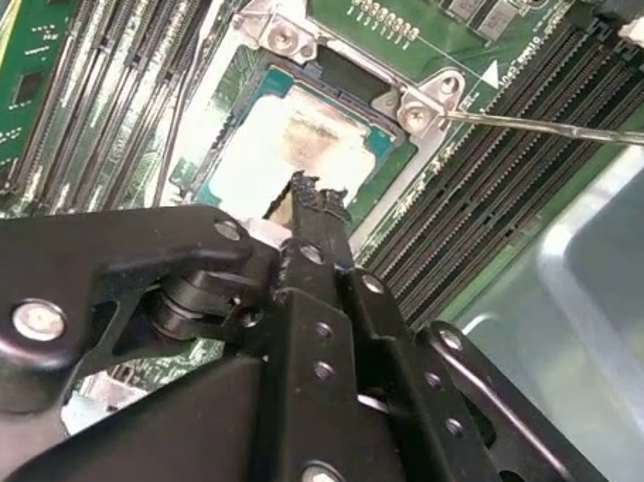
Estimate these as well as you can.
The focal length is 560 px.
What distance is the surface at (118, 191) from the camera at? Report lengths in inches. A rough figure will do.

The surface at (118, 191) sits about 7 in away.

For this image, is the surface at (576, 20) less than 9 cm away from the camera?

No.

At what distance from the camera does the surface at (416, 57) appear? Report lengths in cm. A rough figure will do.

Roughly 17 cm.

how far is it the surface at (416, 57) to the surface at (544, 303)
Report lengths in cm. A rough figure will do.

About 9 cm.

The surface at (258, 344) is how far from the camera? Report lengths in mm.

Somewhere near 95 mm.

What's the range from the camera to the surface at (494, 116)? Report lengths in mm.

Close to 179 mm.

